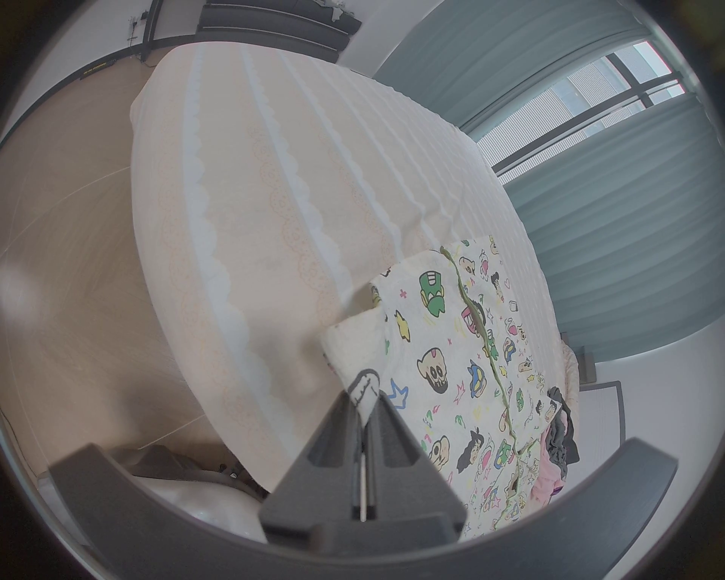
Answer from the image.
Let me know the depth of pixel x=188, y=200. A rough figure will do. Tell me briefly.
That's 10 centimetres.
Does pixel x=292, y=320 sit beyond the 30 centimetres mark from the camera? True or false?
False
Please compute the straight-line distance between pixel x=454, y=307 and pixel x=292, y=320. A rough figure will do. Tell me briefly.
That's roughly 18 centimetres.
nearer the camera? pixel x=435, y=242 or pixel x=514, y=306
Tell me briefly.
Pixel x=435, y=242 is nearer the lens.
